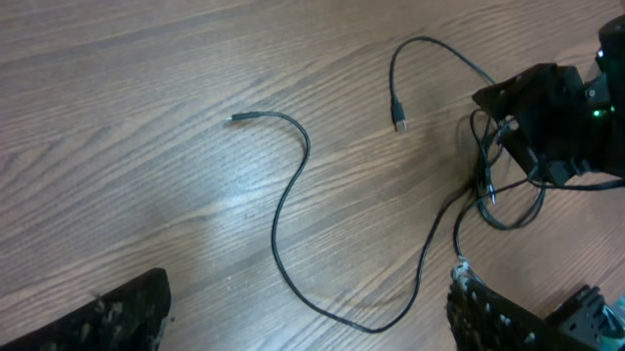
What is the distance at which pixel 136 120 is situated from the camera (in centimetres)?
34.3

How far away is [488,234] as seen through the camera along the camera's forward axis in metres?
0.47

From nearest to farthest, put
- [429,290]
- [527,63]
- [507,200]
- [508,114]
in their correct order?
[508,114] < [429,290] < [507,200] < [527,63]

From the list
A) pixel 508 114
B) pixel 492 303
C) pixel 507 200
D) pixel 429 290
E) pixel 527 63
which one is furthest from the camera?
pixel 527 63

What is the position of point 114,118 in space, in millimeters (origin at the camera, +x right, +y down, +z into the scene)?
(-213, -62, 337)

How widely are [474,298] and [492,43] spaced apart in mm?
568

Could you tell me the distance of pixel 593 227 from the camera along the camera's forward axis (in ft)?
1.78

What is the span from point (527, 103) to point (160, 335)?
1.069 feet

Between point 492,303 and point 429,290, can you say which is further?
point 429,290

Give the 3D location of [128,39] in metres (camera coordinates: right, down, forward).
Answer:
(-0.206, -0.152, 0.350)

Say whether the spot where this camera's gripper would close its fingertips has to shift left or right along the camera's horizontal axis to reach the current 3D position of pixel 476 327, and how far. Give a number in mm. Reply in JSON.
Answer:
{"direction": "right", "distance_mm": 43}

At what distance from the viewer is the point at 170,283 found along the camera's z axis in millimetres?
334

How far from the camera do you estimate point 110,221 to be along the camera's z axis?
1.064 ft

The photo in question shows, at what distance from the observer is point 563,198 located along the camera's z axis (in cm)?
53.0

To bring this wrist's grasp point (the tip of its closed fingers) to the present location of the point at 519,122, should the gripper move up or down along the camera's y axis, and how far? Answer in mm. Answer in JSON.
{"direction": "up", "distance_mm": 83}

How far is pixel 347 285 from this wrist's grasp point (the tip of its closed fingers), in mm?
319

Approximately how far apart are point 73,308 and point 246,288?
0.17 meters

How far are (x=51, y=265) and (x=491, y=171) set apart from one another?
569mm

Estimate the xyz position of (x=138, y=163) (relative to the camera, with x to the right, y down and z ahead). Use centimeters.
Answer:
(-18.8, -1.4, 33.9)

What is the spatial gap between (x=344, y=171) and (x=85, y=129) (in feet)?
0.96

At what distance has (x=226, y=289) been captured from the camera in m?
0.35

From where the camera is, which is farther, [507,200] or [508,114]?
[507,200]

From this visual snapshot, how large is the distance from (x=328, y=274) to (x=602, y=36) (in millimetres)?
328

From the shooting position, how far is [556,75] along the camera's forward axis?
28.2cm

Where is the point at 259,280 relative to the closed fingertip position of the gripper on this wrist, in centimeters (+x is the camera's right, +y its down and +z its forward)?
(-6.1, 8.6, 26.8)

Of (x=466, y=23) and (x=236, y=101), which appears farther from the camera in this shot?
(x=466, y=23)

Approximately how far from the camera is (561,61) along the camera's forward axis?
56.8cm
